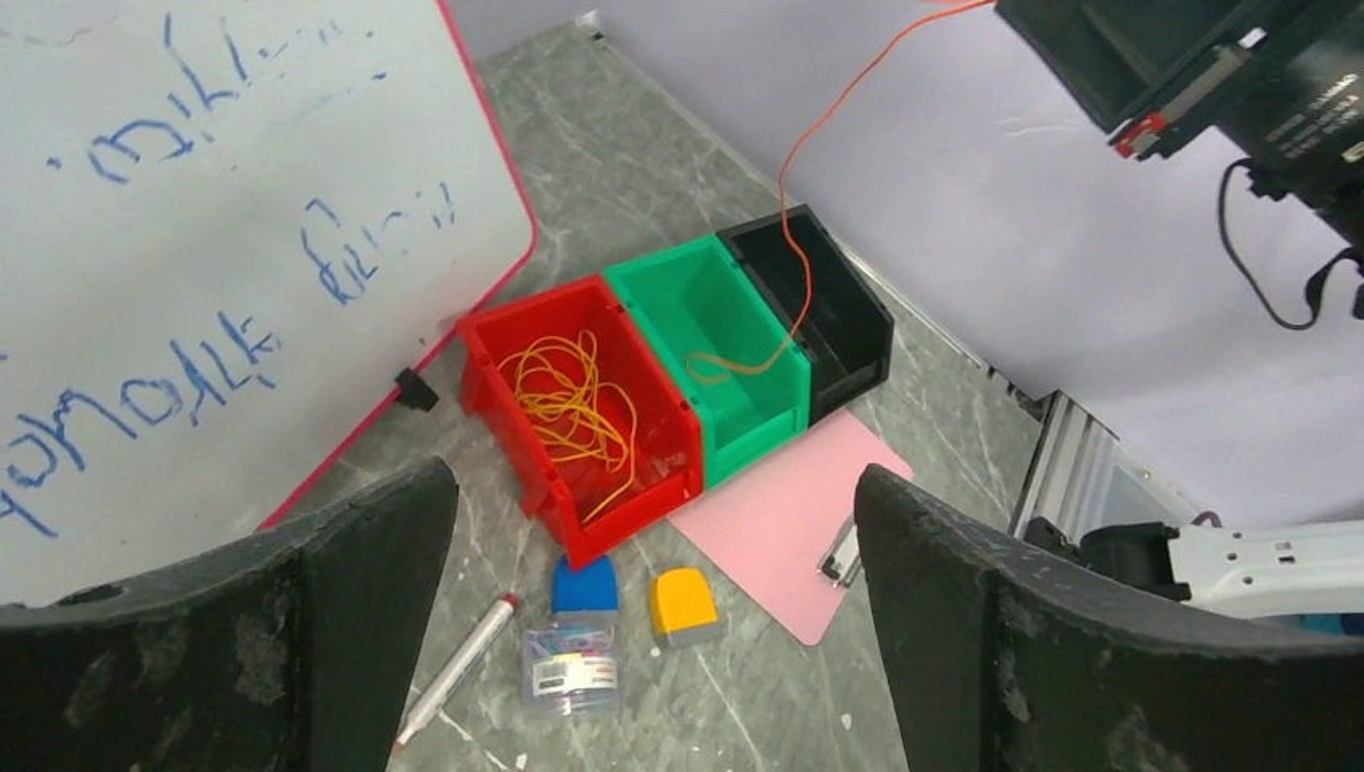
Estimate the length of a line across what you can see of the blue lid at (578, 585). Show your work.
Physical size ~ 4.4 cm
Edge pixels: (552, 585), (616, 585)
Apparent size = 616 - 552 = 64 px
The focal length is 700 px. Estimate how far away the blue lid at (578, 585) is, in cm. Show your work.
Depth = focal length * physical size / apparent size = 700 * 4.4 / 64 = 48.1 cm
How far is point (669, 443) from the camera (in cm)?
52.5
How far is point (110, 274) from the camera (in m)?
0.320
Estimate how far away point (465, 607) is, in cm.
45.8
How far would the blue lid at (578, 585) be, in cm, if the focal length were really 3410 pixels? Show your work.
Depth = focal length * physical size / apparent size = 3410 * 4.4 / 64 = 234.4 cm
